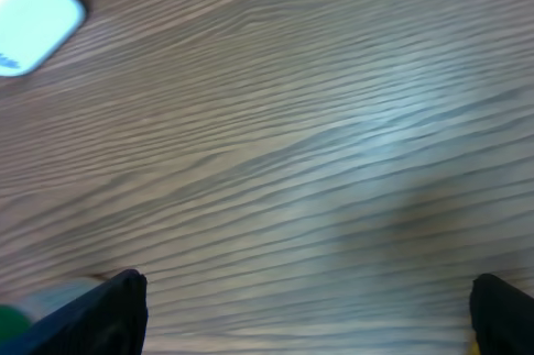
Question: Still short of the white barcode scanner after the jaws advance 4.2 inches straight ahead? Answer in JSON.
Answer: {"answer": true}

Question: How much should the hand move up or down, in its own frame, to line up with the white barcode scanner, in inches? Answer in JSON. Use signs: + is up.
Answer: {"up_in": 2.5}

Question: does the tool need to go right to center on the white barcode scanner
Answer in JSON.
Answer: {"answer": false}

